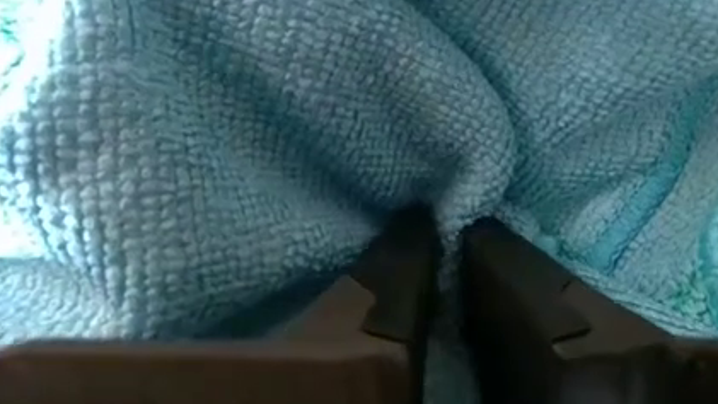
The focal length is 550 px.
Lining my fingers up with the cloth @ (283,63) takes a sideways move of 2.8 centimetres left.
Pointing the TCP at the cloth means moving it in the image up.
